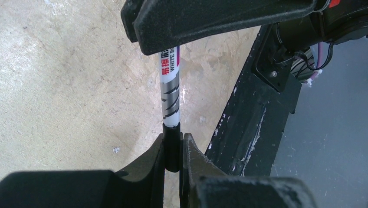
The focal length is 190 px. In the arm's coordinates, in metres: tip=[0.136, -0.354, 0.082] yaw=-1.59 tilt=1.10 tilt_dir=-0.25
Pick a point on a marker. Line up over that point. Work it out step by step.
Marker: pixel (170, 92)
Spot straight below the gripper: (153, 138)
Gap right in the picture ≈ -0.026 m (measured parallel to the ground, though from here the point appears right of the landing spot)
Gap up in the picture ≈ 0.018 m
Picture right, in the arm's axes = (cos(yaw), sin(yaw)) = (cos(-1.59), sin(-1.59)) = (-0.019, -1.000)
Picture up, in the arm's axes = (-sin(yaw), cos(yaw)) = (1.000, -0.019)
Move = gap right × picture right + gap up × picture up = -0.026 × (-0.019, -1.000) + 0.018 × (1.000, -0.019) = (0.018, 0.026) m
Target = tip + move = (0.136, -0.354) + (0.018, 0.026) = (0.154, -0.328) m
Distance to move = √(0.018² + 0.026²) = 0.032 m
Lined up already (within 0.02 m)? 0.032 ≥ 0.02, so no
